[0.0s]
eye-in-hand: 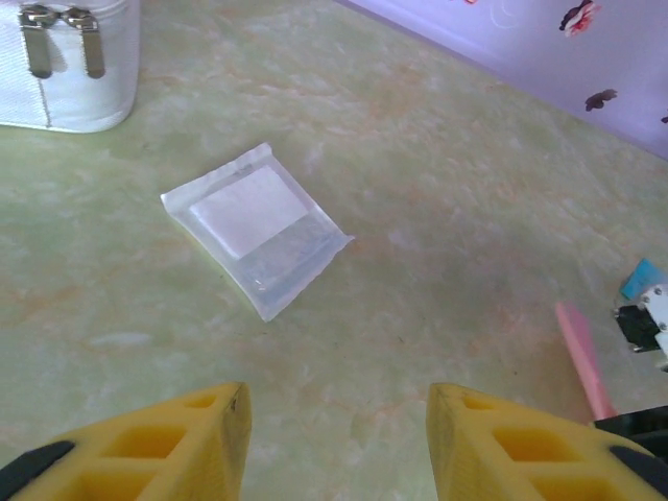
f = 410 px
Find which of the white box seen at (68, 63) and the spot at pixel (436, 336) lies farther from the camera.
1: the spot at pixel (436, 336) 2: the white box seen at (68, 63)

1

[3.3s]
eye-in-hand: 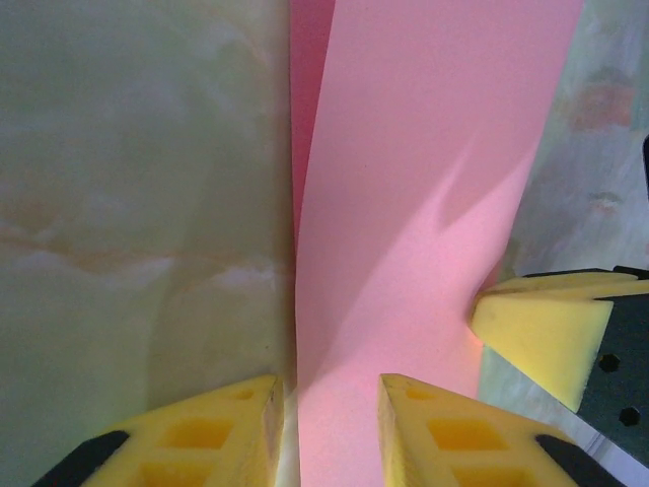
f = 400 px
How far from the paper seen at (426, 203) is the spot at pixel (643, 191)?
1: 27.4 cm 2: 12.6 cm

1

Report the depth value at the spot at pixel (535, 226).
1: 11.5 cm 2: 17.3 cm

2

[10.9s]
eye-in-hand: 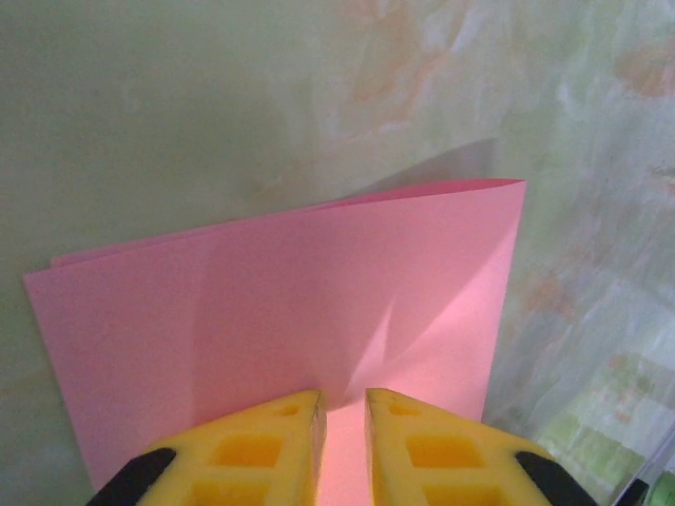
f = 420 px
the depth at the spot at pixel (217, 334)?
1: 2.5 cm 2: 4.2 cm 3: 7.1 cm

3

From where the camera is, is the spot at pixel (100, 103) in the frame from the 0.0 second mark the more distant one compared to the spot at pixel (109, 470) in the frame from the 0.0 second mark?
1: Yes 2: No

1

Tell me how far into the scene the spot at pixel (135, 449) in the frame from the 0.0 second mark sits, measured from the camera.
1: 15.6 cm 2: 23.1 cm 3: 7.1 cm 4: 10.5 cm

3

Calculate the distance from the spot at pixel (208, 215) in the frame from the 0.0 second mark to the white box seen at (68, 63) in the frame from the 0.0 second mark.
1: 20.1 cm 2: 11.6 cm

2

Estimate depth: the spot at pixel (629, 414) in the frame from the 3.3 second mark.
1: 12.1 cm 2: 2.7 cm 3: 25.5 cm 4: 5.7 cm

1

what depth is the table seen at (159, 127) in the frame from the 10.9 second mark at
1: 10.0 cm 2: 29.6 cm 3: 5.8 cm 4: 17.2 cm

3

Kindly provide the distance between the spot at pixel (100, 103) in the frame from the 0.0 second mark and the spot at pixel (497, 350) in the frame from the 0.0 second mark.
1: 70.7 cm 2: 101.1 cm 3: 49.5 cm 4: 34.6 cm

4

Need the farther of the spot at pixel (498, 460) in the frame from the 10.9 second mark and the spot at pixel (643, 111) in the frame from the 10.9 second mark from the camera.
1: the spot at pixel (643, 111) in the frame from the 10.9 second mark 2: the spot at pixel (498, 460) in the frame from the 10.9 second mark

1

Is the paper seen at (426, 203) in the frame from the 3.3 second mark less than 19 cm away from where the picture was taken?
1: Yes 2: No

1

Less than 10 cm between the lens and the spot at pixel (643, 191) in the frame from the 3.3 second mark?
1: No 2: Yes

1

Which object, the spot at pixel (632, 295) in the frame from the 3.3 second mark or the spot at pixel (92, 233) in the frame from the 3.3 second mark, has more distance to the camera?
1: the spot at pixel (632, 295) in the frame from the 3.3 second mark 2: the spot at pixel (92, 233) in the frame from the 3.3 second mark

1

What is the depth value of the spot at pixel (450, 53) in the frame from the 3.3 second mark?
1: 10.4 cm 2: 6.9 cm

1

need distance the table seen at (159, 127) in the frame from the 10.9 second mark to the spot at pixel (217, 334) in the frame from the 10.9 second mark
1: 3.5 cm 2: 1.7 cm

1

